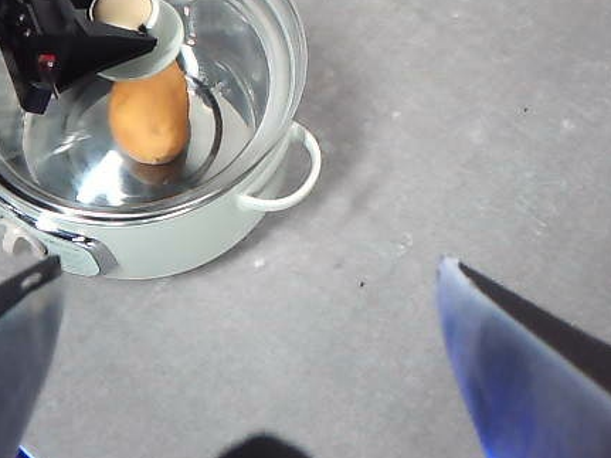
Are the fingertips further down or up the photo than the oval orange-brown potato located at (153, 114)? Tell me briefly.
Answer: In the photo, the fingertips appear further down.
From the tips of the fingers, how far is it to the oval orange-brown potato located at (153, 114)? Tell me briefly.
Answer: 0.351 m from the fingertips.
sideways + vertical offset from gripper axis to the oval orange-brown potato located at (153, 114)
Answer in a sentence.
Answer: It's 0.073 m left and 0.075 m down in the gripper's frame.
